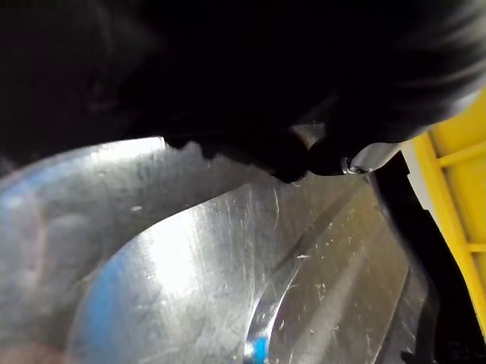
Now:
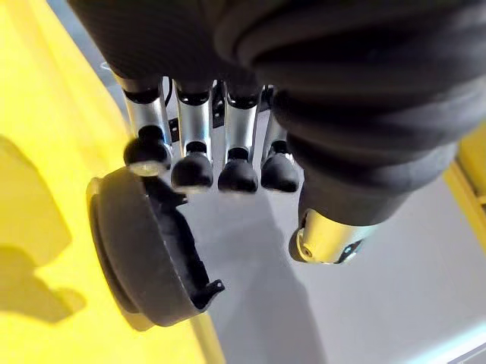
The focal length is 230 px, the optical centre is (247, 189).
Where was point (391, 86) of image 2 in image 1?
on the gripper
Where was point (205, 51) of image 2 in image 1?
moved
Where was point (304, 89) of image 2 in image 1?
on the gripper
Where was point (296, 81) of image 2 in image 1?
on the gripper
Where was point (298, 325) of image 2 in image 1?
hidden
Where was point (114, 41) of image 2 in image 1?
on the gripper
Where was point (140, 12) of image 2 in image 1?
on the gripper
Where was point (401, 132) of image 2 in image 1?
on the gripper
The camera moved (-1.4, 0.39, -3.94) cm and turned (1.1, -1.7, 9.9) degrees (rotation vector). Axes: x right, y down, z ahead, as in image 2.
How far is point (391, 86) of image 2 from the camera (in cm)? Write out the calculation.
Same point in image 1: it moves with the camera, so can't triangulate
Estimated depth ≈ 4.8 cm
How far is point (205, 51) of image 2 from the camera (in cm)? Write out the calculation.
Same point in image 1: it moved, so can't triangulate
Estimated depth ≈ 6.9 cm
